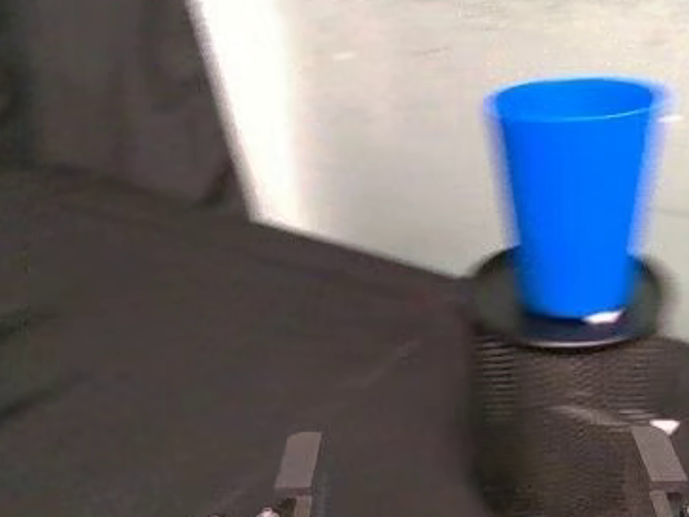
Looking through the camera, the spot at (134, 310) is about 53.7 centimeters away.
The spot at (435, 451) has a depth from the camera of 36.7 centimeters.
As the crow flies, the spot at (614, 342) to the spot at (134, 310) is 36.7 centimeters.
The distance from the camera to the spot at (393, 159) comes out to 90.1 centimeters.
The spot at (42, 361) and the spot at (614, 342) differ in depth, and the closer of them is the spot at (614, 342).
